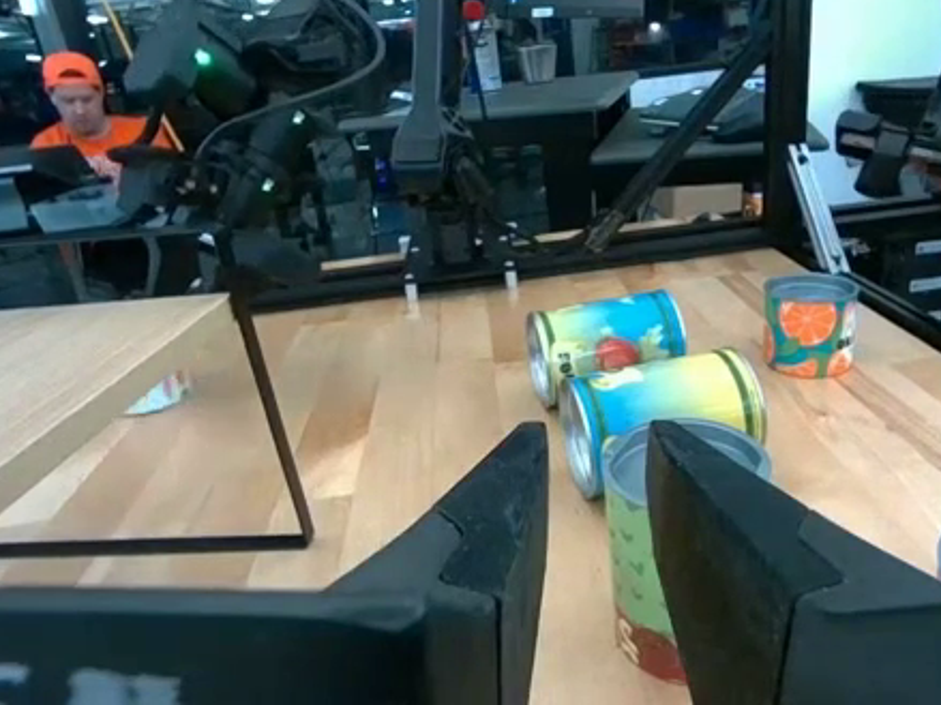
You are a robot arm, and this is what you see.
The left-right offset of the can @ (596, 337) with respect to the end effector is 34 mm to the right.
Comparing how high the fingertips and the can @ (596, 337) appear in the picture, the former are lower.
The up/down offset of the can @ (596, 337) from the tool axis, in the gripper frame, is 110 mm down.
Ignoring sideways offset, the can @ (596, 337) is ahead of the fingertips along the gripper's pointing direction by 339 mm.
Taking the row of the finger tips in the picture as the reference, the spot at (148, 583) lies below it.
